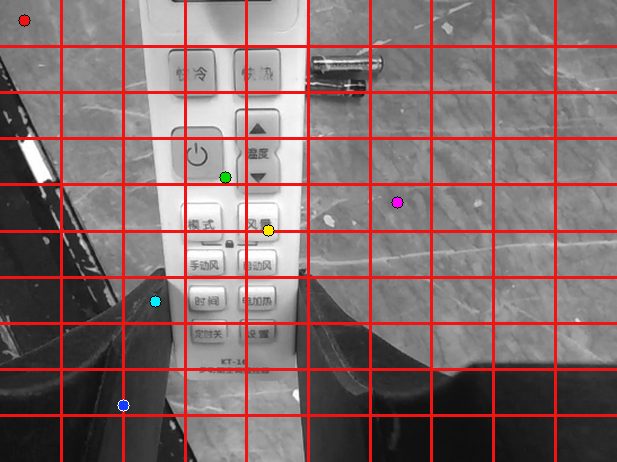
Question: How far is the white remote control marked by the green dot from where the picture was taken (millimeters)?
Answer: 114 millimeters

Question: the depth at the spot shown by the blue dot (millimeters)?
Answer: 81 millimeters

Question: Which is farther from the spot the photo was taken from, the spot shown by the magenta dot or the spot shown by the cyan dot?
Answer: the spot shown by the magenta dot

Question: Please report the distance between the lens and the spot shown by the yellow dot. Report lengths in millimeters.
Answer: 120 millimeters

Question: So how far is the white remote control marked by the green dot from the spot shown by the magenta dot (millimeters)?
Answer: 208 millimeters

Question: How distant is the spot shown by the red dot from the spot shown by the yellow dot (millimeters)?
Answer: 247 millimeters

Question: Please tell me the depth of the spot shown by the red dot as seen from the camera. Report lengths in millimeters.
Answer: 266 millimeters

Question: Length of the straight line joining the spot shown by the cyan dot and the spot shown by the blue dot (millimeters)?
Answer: 34 millimeters

